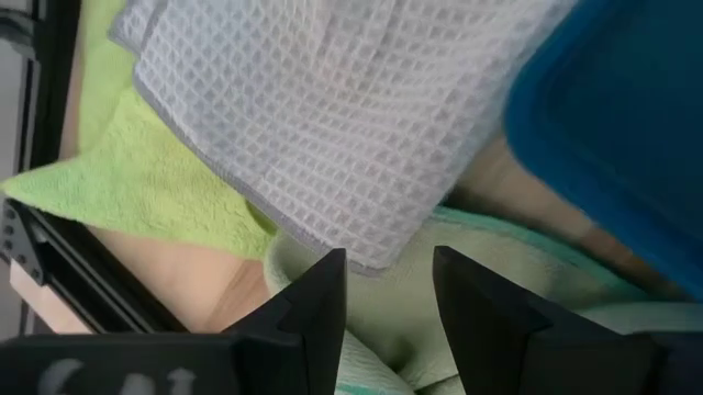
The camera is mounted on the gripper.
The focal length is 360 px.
hand-cam up/down offset from the tool axis to the sage towel at pixel (385, 328):
Down by 3 inches
